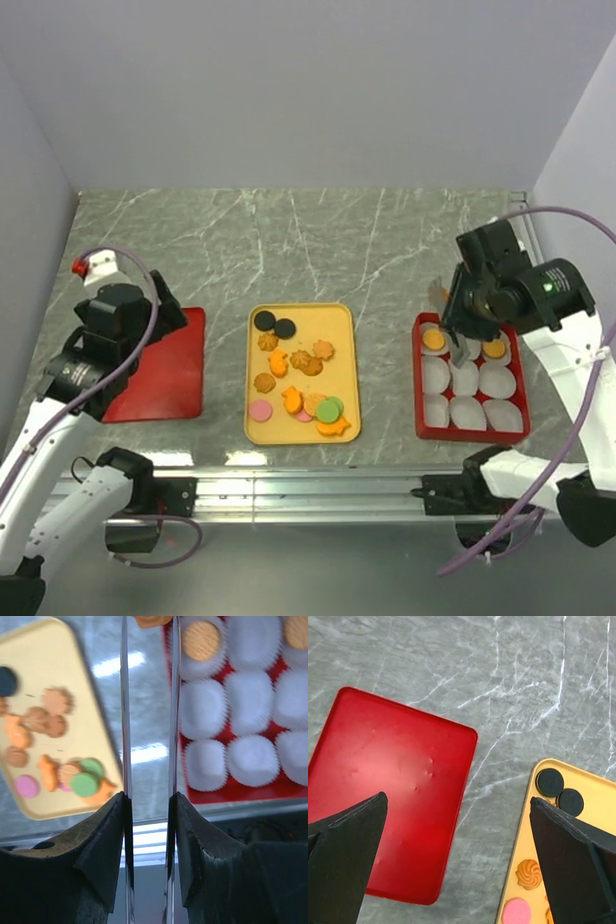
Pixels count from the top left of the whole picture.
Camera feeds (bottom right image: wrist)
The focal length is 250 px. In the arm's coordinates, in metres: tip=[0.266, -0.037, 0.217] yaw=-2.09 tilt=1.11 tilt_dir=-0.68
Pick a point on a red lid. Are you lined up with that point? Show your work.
Red lid: pixel (413, 815)
Where the gripper would land if lowered vertically: (418, 812)
Offset right in the image ≈ -0.007 m
Offset up in the image ≈ -0.004 m
Image right, in the arm's axes = (cos(yaw), sin(yaw)) = (cos(-2.09), sin(-2.09)) = (-0.496, -0.868)
Image up, in the arm's axes = (-sin(yaw), cos(yaw)) = (0.868, -0.496)
Move = offset right × image right + offset up × image up = -0.007 × (-0.496, -0.868) + (-0.004) × (0.868, -0.496) = (0.000, 0.008) m
Goal = tip + move = (0.266, -0.037) + (0.000, 0.008) = (0.266, -0.029) m
Distance to move = √(0.000² + 0.008²) = 0.008 m
Lined up (within 0.02 m)? 0.008 < 0.02, so yes
